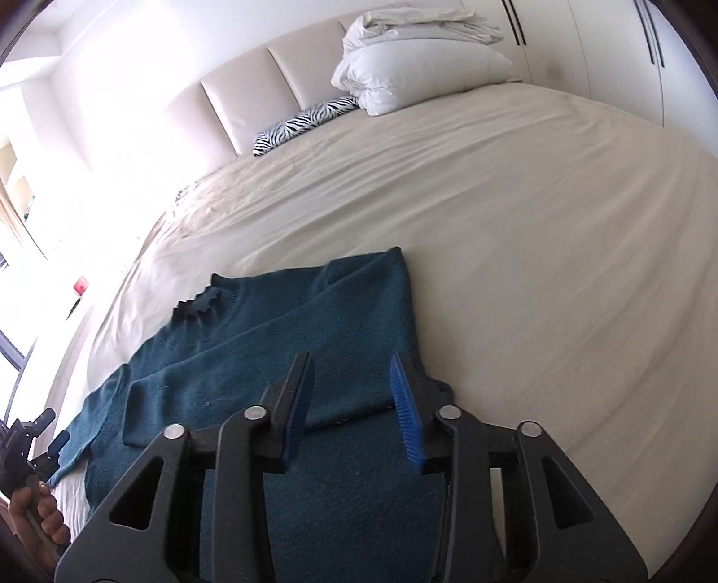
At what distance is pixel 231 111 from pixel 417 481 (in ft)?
6.046

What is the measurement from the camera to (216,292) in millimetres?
359

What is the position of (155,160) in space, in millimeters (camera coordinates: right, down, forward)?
(-1439, -936, 1459)

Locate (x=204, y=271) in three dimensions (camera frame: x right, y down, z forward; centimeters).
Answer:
(-27.1, -3.4, 45.1)

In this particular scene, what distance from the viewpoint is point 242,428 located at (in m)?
0.068

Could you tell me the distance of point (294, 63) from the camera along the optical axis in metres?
1.198

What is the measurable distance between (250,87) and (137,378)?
5.435 ft

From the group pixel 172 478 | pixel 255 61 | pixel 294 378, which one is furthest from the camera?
pixel 255 61

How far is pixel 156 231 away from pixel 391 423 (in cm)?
135.7

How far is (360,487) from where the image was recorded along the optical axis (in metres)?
0.141

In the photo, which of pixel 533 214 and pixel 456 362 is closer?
pixel 456 362

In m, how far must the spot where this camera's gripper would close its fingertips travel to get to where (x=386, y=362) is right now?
0.079

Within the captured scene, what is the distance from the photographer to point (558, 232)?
0.223 m

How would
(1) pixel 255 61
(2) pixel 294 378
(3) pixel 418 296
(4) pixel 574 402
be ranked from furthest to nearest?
(1) pixel 255 61
(3) pixel 418 296
(4) pixel 574 402
(2) pixel 294 378

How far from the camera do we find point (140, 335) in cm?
39.5

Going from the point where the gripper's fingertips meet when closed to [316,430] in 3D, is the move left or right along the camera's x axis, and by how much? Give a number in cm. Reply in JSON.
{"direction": "left", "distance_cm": 2.9}

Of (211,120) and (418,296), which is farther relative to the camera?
(211,120)

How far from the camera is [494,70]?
698 mm

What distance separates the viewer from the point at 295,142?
1.097 meters

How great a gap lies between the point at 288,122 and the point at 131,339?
4.181 ft

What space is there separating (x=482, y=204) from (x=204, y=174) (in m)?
1.779

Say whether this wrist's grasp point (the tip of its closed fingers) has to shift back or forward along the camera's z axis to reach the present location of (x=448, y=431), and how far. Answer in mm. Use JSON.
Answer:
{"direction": "back", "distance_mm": 58}

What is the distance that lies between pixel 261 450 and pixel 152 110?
226.3 cm

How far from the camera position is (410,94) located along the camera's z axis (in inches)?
29.77

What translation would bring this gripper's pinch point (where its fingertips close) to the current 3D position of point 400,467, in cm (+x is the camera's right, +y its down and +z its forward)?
(2.7, 7.1, 1.4)

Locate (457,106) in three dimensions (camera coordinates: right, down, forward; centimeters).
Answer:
(29.4, -52.7, 63.1)

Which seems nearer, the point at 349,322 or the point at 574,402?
the point at 574,402
